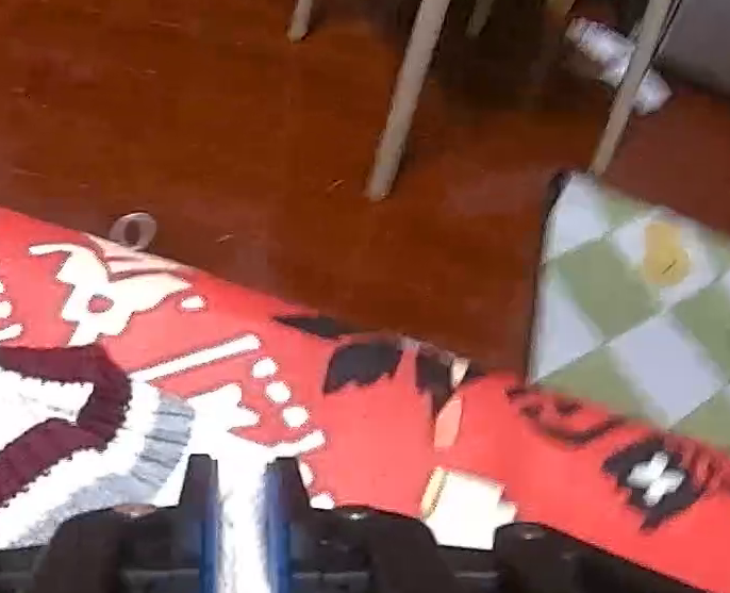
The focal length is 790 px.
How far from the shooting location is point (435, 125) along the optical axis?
1059 mm

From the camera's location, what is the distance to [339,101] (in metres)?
1.060

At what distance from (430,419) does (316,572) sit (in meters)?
0.096

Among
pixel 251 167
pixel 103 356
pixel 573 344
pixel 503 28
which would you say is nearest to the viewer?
pixel 103 356

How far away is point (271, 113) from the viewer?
1.019 m

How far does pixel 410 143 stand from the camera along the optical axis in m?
1.028

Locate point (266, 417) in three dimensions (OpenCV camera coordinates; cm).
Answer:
(-2.2, 2.7, 17.7)

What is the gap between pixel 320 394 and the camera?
7.23 inches

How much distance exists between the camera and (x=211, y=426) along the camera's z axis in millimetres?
169

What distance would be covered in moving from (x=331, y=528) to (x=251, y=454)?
7.1 centimetres

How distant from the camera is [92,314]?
185 millimetres

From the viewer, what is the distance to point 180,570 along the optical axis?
0.295ft

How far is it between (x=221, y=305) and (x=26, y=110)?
0.883 metres

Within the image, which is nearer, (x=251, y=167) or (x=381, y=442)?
(x=381, y=442)

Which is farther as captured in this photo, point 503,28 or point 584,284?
point 503,28

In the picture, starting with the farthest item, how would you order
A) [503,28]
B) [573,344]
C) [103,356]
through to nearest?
1. [503,28]
2. [573,344]
3. [103,356]

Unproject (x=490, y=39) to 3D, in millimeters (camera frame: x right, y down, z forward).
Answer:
(211, -410, 1222)

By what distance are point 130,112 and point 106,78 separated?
8.4 cm

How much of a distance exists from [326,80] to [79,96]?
343mm

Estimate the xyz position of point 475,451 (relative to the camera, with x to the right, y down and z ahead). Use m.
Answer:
(0.026, 0.036, 0.182)

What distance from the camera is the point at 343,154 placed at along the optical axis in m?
0.991

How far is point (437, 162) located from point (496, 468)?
860mm

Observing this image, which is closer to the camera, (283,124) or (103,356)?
(103,356)
